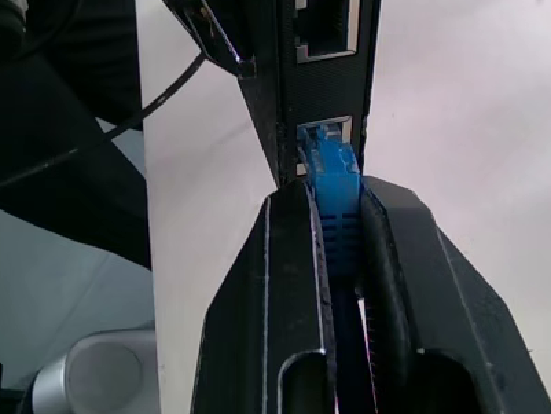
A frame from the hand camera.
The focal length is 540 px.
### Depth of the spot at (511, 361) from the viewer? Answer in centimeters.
6.1 cm

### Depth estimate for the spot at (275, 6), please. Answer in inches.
3.4 in

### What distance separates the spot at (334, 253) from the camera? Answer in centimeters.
8.8 cm

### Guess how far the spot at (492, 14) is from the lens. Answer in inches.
10.7 in

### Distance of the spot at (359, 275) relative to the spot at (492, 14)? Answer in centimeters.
23.6 cm

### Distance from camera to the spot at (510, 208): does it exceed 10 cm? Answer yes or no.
Yes

